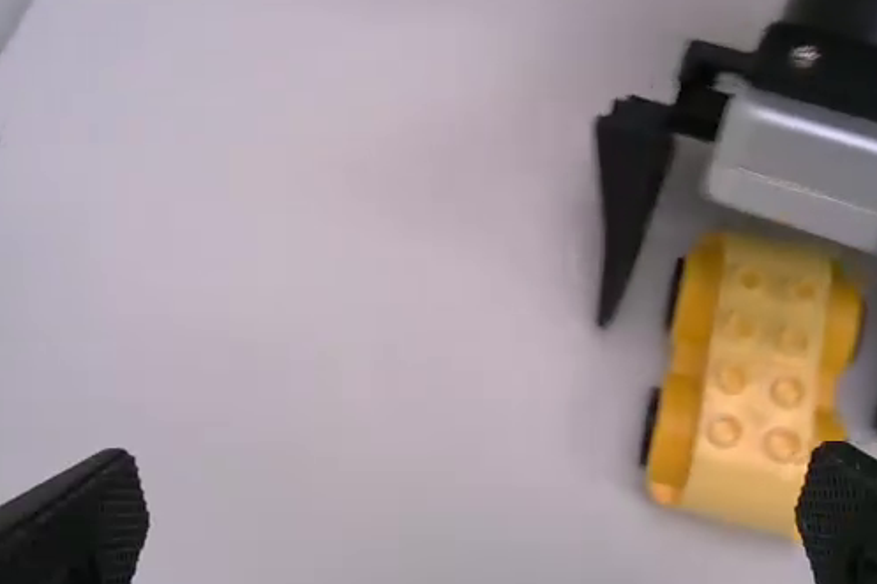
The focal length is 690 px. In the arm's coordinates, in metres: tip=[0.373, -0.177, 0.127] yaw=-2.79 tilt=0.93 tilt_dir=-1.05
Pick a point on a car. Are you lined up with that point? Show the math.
Car: pixel (756, 378)
Spot straight below the gripper: (580, 534)
Offset right in the picture ≈ 0.059 m
Offset up in the picture ≈ 0.040 m
Picture right, in the arm's axes = (cos(yaw), sin(yaw)) = (cos(-2.79), sin(-2.79)) = (-0.939, -0.344)
Picture up, in the arm's axes = (-sin(yaw), cos(yaw)) = (0.344, -0.939)
Move = offset right · picture right + offset up · picture up = 0.059 · (-0.939, -0.344) + 0.040 · (0.344, -0.939) = (-0.042, -0.058) m
Target = tip + move = (0.373, -0.177) + (-0.042, -0.058) = (0.331, -0.235) m
Distance to move = √((-0.042)² + (-0.058)²) = 0.072 m
Lined up (within 0.02 m)? 0.072 ≥ 0.02, so no
